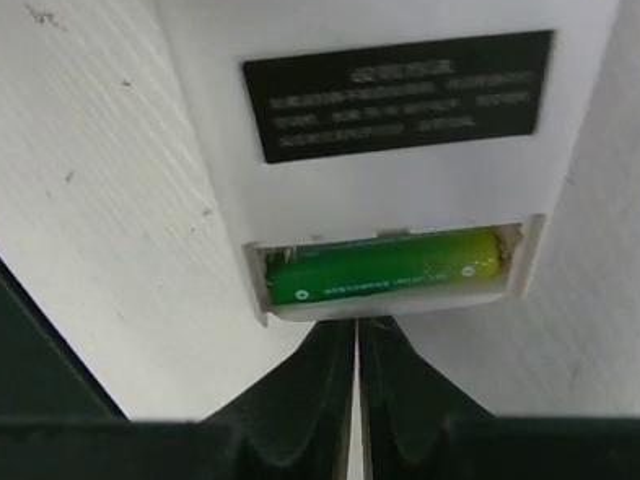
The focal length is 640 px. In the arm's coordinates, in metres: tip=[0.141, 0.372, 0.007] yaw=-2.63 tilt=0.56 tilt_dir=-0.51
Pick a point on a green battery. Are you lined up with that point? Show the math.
Green battery: at (311, 274)
Where the gripper would land: (357, 312)
Gap right in the image ≈ 0.002 m
Gap up in the image ≈ 0.024 m
Image right, in the arm's axes = (cos(yaw), sin(yaw)) = (cos(-2.63), sin(-2.63)) = (-0.872, -0.490)
Image up, in the arm's axes = (-sin(yaw), cos(yaw)) = (0.490, -0.872)
Move = gap right × image right + gap up × image up = 0.002 × (-0.872, -0.490) + 0.024 × (0.490, -0.872) = (0.010, -0.022) m
Goal = tip + move = (0.141, 0.372) + (0.010, -0.022) = (0.151, 0.350) m
Distance to move = √(0.010² + (-0.022)²) = 0.024 m
Lined up (within 0.02 m)? 0.024 ≥ 0.02, so no
